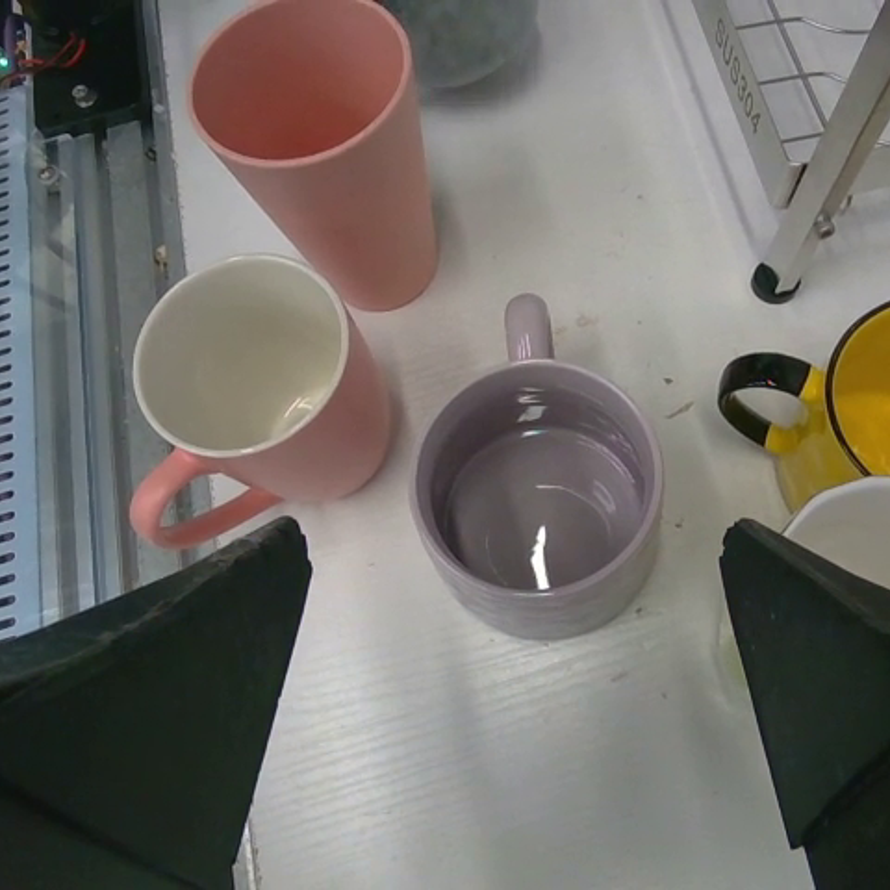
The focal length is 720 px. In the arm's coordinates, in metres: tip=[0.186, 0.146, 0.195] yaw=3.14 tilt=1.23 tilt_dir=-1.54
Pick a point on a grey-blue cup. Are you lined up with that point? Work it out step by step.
Grey-blue cup: pixel (538, 481)
Where the gripper would land if it went straight down: (544, 604)
Offset right in the image ≈ -0.006 m
Offset up in the image ≈ 0.066 m
Image right, in the arm's axes = (cos(yaw), sin(yaw)) = (cos(3.14), sin(3.14)) = (-1.000, 0.002)
Image up, in the arm's axes = (-sin(yaw), cos(yaw)) = (-0.002, -1.000)
Move = offset right * image right + offset up * image up = -0.006 * (-1.000, 0.002) + 0.066 * (-0.002, -1.000) = (0.006, -0.066) m
New position = tip + move = (0.186, 0.146) + (0.006, -0.066) = (0.192, 0.080) m
Length of the move = sqrt(0.006^2 + (-0.066)^2) = 0.066 m
Lined up (within 0.02 m)? 0.066 >= 0.02, so no
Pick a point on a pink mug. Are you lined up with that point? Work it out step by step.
Pink mug: pixel (256, 379)
Where the gripper would land if it went straight down: (544, 604)
Offset right in the image ≈ -0.130 m
Offset up in the image ≈ 0.105 m
Image right, in the arm's axes = (cos(yaw), sin(yaw)) = (cos(3.14), sin(3.14)) = (-1.000, 0.002)
Image up, in the arm's axes = (-sin(yaw), cos(yaw)) = (-0.002, -1.000)
Move = offset right * image right + offset up * image up = -0.130 * (-1.000, 0.002) + 0.105 * (-0.002, -1.000) = (0.130, -0.105) m
New position = tip + move = (0.186, 0.146) + (0.130, -0.105) = (0.316, 0.041) m
Length of the move = sqrt(0.130^2 + (-0.105)^2) = 0.167 m
Lined up (within 0.02 m)? 0.167 >= 0.02, so no
